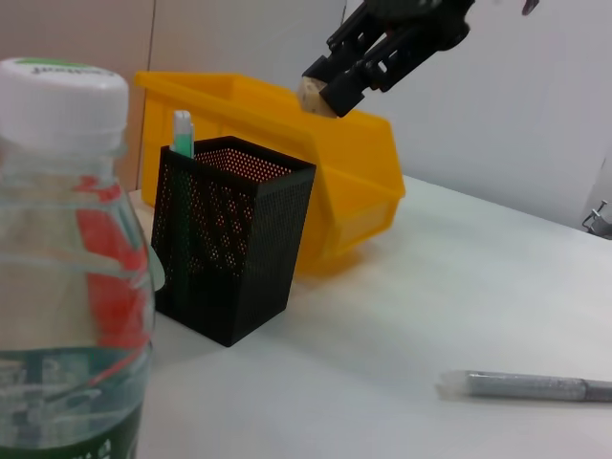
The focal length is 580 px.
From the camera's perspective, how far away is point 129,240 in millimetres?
171

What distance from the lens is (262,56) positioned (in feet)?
2.309

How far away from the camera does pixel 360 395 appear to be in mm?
347

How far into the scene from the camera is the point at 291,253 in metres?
0.393

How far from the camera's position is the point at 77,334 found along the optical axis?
161mm

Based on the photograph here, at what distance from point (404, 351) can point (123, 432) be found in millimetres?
255

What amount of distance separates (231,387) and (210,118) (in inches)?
9.19

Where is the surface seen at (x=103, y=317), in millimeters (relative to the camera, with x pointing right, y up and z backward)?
(-55, -24, -166)

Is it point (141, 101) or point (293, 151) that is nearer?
point (293, 151)

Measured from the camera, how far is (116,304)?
16.8 centimetres

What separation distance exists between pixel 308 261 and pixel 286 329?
7.9cm

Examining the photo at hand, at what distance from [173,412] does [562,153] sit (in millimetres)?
682

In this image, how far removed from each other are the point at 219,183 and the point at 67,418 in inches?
7.41

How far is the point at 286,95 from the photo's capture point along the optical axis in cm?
57.9

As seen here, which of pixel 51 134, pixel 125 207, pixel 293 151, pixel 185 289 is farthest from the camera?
pixel 293 151

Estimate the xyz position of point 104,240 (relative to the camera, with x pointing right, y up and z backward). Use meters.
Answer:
(-0.054, -0.002, -0.163)

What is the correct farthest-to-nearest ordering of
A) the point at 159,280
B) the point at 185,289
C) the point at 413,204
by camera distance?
the point at 413,204 > the point at 185,289 > the point at 159,280

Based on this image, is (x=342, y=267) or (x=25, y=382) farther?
(x=342, y=267)

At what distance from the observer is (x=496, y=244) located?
2.132ft

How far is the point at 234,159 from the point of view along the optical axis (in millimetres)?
408

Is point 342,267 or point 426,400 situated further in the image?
point 342,267

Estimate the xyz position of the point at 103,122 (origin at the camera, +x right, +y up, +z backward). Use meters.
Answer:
(-0.049, 0.027, -0.146)
